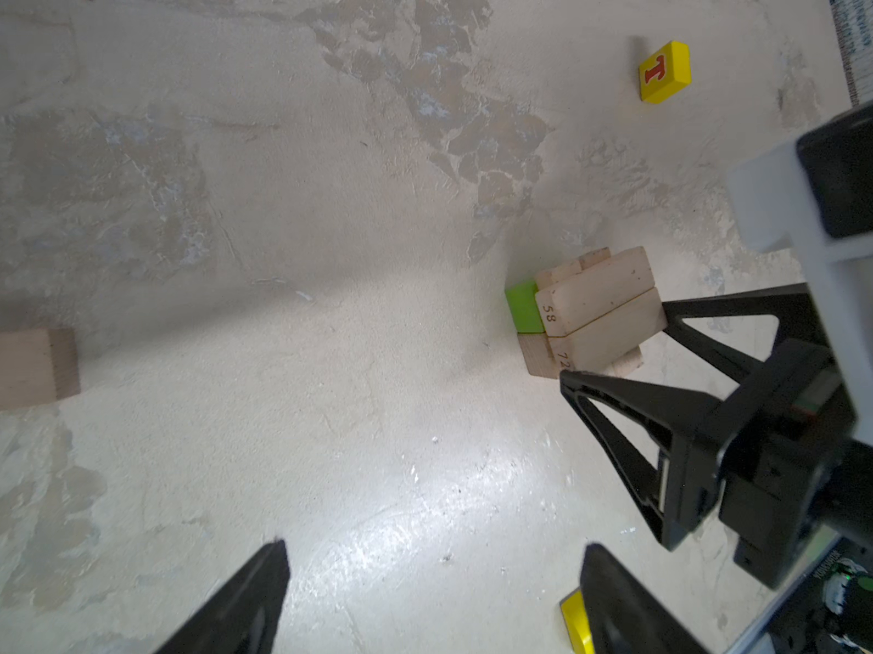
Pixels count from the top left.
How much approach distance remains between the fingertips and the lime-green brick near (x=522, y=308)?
157 mm
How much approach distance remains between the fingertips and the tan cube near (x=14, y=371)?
65 mm
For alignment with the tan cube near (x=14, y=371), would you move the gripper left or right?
Left
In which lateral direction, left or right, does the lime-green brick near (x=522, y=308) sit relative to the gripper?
Right
